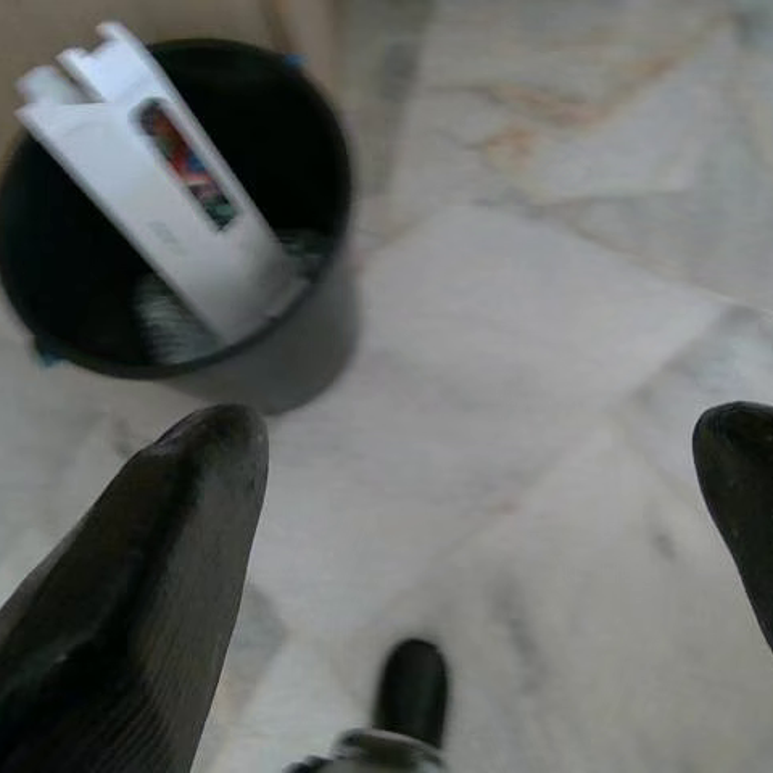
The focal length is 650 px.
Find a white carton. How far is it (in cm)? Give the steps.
Location: (161, 194)
Edges: (116, 226), (212, 142)
Size in the image = √((212 − 116)² + (226 − 142)²) = 128 px
Actual size ≈ 11.5 cm
Depth = focal length × actual size ÷ size in the image = 650 × 11.5 ÷ 128 = 58.4 cm
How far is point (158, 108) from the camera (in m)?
0.553
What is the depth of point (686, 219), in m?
0.786
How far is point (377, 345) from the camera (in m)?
0.756
